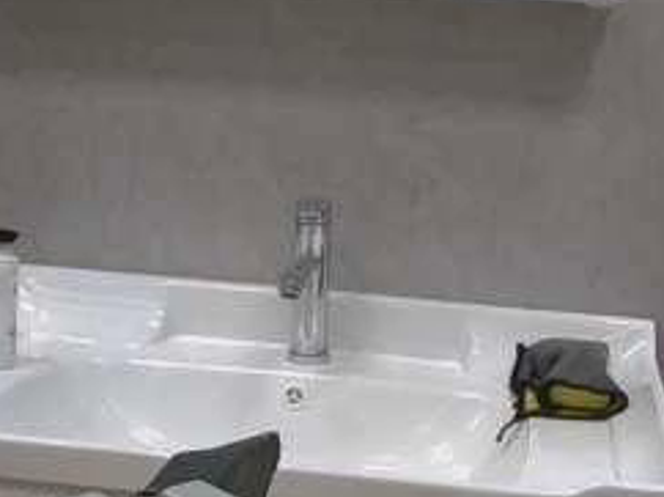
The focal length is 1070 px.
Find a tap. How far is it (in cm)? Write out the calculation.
Location: (305, 284)
Opposite edges: (302, 363), (306, 201)
Apparent size = √((306 - 302)² + (363 - 201)²) = 162 px
Actual size ≈ 19.4 cm
Distance from the camera = focal length · actual size / apparent size = 1070 · 19.4 / 162 = 128.1 cm
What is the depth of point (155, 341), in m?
1.282
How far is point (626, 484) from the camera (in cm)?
85.5
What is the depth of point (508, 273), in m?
1.309
